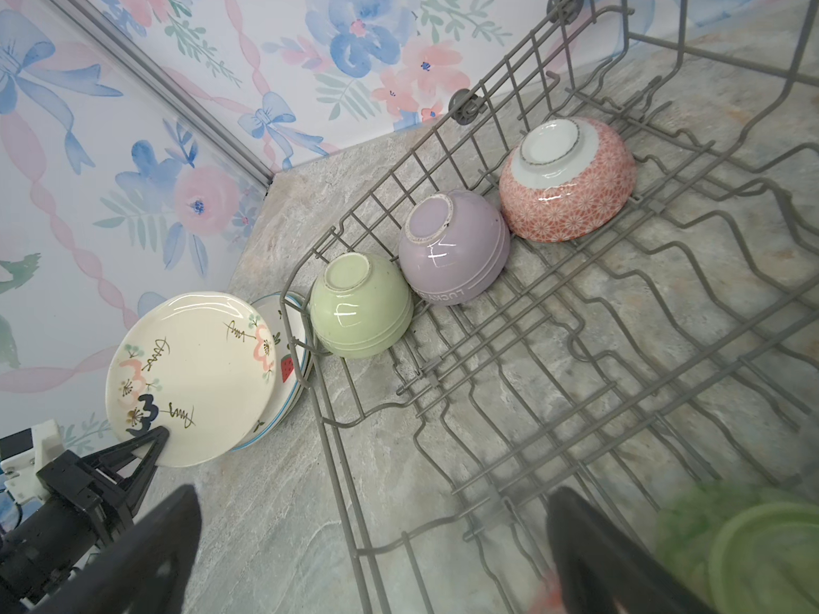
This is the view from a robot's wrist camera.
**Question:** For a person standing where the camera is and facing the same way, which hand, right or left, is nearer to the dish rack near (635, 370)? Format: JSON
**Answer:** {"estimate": "right"}

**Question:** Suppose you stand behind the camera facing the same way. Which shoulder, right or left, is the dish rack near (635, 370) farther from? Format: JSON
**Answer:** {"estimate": "left"}

